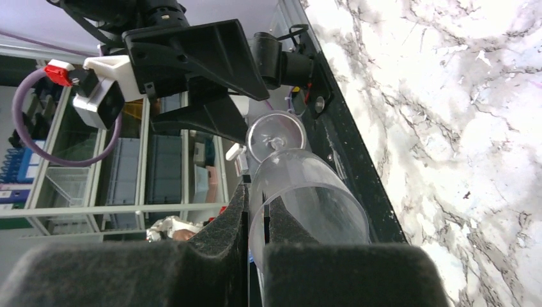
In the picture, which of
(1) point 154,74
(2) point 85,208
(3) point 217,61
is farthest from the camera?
(2) point 85,208

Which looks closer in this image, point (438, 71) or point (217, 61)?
point (217, 61)

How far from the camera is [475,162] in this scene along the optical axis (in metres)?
0.257

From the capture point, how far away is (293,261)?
32 millimetres

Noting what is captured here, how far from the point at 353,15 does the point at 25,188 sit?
233.3 centimetres

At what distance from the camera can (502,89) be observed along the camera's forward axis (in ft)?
0.779

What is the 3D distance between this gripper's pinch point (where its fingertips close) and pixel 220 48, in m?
0.157

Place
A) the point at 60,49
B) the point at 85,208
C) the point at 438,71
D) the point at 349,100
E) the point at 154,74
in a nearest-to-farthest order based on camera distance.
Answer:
the point at 154,74
the point at 438,71
the point at 349,100
the point at 60,49
the point at 85,208

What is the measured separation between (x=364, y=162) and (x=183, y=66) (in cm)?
28.0

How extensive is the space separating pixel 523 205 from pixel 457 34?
17.1 centimetres

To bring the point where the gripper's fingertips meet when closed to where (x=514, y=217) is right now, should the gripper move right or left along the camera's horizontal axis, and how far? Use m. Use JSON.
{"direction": "right", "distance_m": 0.206}

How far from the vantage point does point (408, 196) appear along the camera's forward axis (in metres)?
0.328

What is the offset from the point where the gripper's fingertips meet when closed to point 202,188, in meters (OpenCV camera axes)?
(-0.549, 0.250, 2.057)

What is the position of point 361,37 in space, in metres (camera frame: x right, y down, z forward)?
(0.133, -0.176, 0.413)

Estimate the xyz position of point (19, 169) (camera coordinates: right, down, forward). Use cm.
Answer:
(-176.7, 9.7, 191.3)

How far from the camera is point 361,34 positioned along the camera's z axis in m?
0.413

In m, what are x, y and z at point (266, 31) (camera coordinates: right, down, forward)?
(-0.016, -0.350, 0.780)

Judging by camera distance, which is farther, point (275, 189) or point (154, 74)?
point (154, 74)

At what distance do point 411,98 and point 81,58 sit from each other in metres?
0.784

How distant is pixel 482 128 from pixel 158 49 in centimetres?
29.6

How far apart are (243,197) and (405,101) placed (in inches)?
11.36

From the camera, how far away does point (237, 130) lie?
32.9 cm

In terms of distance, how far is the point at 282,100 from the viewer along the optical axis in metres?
0.685

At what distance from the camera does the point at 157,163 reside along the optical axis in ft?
7.143

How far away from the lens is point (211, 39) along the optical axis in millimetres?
247

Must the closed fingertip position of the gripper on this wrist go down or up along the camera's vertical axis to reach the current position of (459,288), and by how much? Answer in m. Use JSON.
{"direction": "down", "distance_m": 0.111}

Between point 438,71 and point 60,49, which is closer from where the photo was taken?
point 438,71
